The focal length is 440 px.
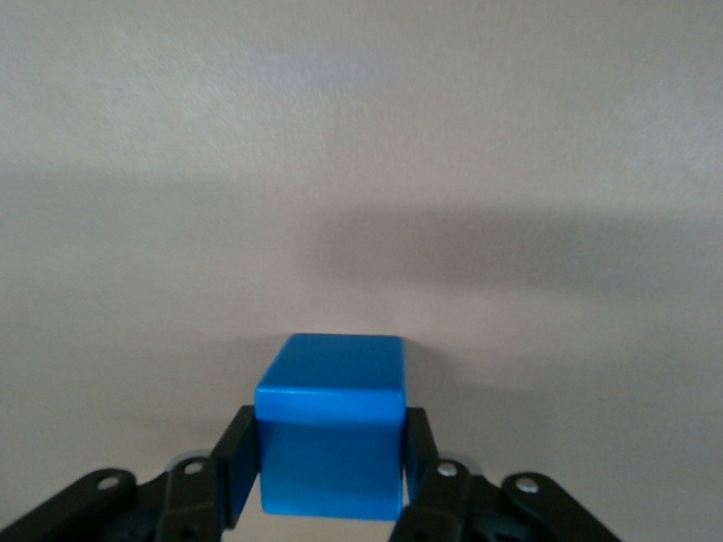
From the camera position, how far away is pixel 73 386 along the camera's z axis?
0.641ft

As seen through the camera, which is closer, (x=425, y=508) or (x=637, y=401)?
(x=425, y=508)

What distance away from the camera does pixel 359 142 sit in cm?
16.4

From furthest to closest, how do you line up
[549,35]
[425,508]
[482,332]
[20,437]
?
[20,437] → [482,332] → [549,35] → [425,508]

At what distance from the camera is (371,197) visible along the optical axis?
16.8 cm

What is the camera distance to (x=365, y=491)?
14.5 centimetres

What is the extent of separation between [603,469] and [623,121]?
14.4 centimetres

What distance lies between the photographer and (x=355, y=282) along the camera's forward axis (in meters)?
0.176

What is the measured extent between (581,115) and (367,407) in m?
0.127

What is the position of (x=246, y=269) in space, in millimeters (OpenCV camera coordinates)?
(-48, -1, 178)

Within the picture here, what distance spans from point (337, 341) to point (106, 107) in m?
0.127

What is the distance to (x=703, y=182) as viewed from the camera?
15.9cm

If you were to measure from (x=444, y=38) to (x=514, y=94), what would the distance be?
1.26 inches

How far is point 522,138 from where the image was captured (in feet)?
0.525

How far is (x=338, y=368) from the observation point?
0.502ft

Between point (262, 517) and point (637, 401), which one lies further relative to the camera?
point (262, 517)

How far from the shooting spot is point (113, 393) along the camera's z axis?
19.5cm

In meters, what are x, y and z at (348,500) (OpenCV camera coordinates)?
(-0.005, 0.076, 0.146)

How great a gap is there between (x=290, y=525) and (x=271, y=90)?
0.630 feet

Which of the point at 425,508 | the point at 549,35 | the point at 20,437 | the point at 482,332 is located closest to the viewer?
the point at 425,508

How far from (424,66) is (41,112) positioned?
0.149 m

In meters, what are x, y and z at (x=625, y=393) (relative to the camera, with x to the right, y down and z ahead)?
(0.108, 0.050, 0.179)

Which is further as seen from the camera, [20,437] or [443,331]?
[20,437]
